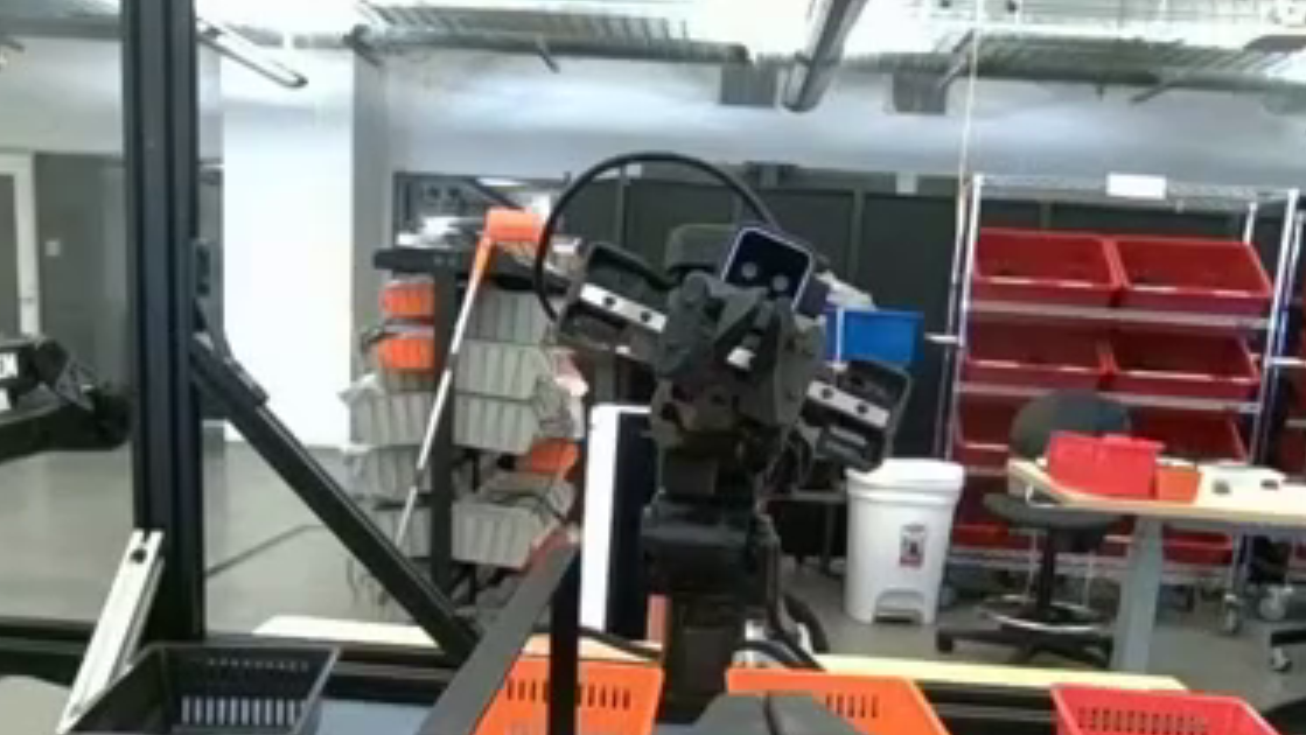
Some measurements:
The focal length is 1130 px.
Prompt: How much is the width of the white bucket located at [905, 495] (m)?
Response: Probably around 0.362 m.

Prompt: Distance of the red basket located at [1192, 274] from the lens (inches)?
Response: Estimated at 167.9 in.

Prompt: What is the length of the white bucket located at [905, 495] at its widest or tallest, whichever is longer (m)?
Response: Looks like 0.580 m.

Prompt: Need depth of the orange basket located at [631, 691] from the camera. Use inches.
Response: The camera is 26.6 in from the orange basket located at [631, 691].

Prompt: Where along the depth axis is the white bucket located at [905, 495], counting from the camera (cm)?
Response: Around 417.5 cm.

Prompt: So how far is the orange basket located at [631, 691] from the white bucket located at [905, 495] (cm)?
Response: roughly 363.6 cm

